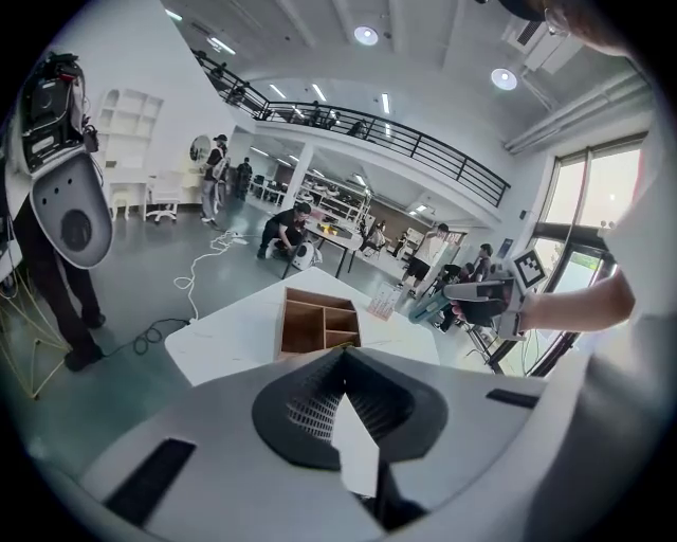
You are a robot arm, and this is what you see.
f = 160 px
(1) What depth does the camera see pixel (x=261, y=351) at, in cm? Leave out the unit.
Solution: 32.4
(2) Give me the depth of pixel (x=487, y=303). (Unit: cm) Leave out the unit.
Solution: 23.2
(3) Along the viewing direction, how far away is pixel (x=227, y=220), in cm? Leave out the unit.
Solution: 290.3
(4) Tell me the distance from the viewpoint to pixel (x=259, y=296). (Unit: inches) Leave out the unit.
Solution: 18.9
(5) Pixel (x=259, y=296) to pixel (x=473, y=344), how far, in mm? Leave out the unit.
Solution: 3799
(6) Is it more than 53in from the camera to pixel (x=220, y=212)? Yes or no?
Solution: yes
